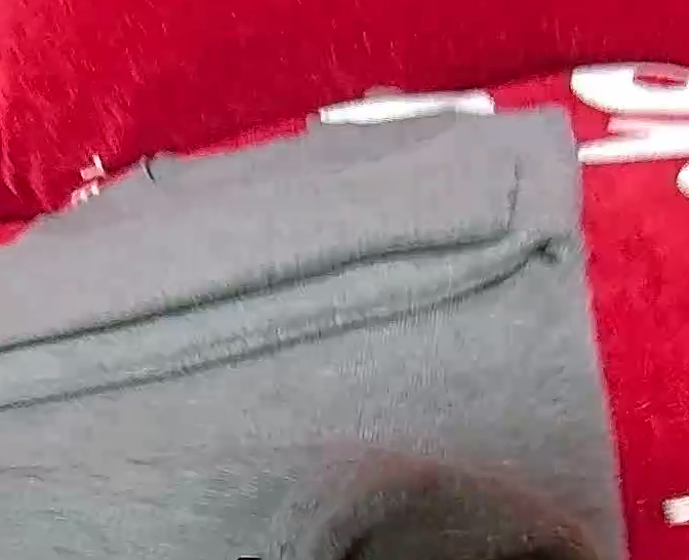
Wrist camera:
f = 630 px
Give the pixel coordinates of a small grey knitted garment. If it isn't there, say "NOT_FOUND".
(226,377)

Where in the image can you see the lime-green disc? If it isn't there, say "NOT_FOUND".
NOT_FOUND

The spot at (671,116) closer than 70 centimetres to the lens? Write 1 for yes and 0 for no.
1

